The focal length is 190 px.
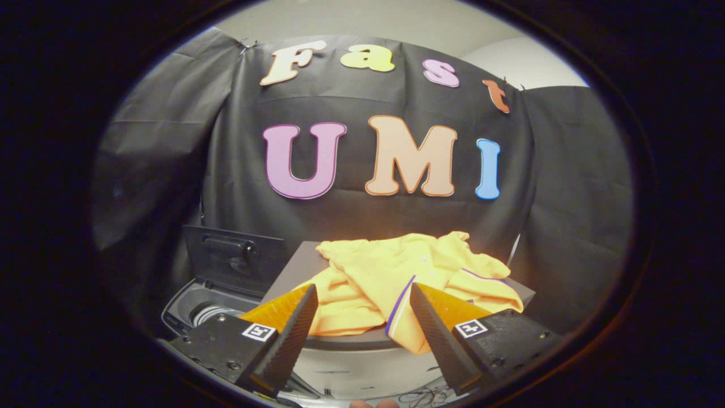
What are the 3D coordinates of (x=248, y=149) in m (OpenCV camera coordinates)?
(-0.441, -0.266, 0.554)

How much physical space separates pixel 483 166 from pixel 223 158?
1031 mm

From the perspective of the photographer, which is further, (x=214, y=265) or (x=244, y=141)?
(x=244, y=141)

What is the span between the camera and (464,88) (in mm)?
574

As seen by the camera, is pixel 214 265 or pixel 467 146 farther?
pixel 467 146

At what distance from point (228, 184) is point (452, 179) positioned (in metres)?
0.85

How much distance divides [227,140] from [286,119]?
0.828ft

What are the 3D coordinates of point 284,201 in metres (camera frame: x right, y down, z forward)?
(-0.296, -0.041, 0.620)

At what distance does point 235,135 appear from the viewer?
51.4cm

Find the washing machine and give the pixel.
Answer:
[189,308]

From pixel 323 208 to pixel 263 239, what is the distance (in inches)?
10.59

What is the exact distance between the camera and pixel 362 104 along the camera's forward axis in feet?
1.79

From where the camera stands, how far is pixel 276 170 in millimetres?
591

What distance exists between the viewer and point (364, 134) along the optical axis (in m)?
0.57

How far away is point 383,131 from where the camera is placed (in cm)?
56.6

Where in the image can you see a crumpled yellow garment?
(397, 277)

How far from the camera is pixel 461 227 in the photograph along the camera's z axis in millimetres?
676

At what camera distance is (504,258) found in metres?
0.74

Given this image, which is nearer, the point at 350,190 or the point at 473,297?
the point at 473,297
